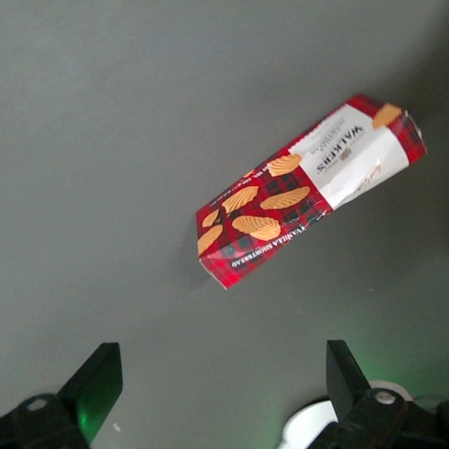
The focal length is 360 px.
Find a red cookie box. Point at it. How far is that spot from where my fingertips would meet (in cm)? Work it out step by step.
Where the fingertips would meet: pixel (220, 345), depth ≈ 16.3 cm
Red cookie box: pixel (310, 190), depth ≈ 31.1 cm
Ahead = object depth − fingertip depth = 31.1 − 16.3 = 14.8 cm
Right of the fingertips ≈ 6.5 cm
Down from the fingertips ≈ -8.6 cm
Distance = √(ahead² + right² + down²) = √(14.8² + 6.5² + (-8.6)²) = 18.3 cm
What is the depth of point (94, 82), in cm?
33.3
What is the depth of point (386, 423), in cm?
9.3
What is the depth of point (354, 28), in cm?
33.7
